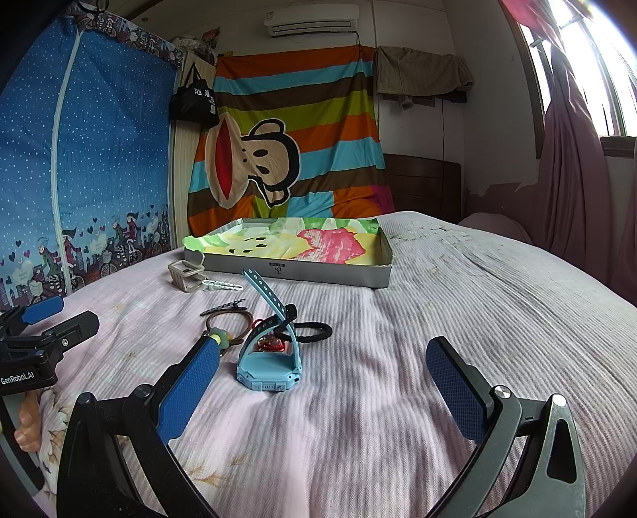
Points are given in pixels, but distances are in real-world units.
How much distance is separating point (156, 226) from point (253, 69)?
1407 millimetres

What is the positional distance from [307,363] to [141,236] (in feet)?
3.71

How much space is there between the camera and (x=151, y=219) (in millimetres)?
992

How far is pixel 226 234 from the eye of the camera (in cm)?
52.9

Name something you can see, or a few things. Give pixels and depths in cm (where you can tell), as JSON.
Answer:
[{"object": "shallow grey tray", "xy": [319, 275], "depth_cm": 34.7}, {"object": "red charm", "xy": [272, 344], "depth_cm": 23.1}, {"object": "dark hair pin", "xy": [229, 305], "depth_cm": 28.1}, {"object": "black hair band", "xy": [315, 332]}, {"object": "bed", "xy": [478, 299], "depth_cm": 24.3}, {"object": "blue watch", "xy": [269, 365], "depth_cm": 19.9}]

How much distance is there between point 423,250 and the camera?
43.0cm

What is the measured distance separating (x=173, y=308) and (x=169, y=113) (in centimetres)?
136.9

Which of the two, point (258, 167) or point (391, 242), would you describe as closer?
point (391, 242)

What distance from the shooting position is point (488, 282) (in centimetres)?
27.2

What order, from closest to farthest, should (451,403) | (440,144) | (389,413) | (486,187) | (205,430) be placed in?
(451,403), (205,430), (389,413), (486,187), (440,144)

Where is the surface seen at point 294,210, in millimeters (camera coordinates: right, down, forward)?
(-151, -348, 1422)

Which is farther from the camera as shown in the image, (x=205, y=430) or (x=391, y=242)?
(x=391, y=242)

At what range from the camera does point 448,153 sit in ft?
5.09

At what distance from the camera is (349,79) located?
1.46 m

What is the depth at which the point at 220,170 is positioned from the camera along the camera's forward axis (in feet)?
4.60

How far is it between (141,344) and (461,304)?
33.9cm

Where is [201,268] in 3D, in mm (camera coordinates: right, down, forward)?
(-167, -1, 316)

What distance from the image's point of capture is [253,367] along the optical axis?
0.628ft
